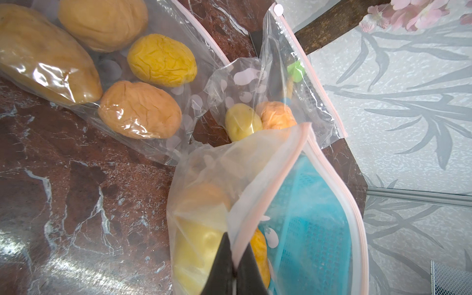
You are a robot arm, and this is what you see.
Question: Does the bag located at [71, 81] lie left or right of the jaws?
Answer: left

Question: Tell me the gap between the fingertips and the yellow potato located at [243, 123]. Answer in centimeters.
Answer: 18.0 cm

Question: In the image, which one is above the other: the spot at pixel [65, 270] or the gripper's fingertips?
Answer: the gripper's fingertips

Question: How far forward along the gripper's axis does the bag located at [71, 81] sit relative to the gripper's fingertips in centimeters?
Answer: 9.8 cm

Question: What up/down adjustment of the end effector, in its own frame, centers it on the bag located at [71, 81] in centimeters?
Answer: up 7.0 cm

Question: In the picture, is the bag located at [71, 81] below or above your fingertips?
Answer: above

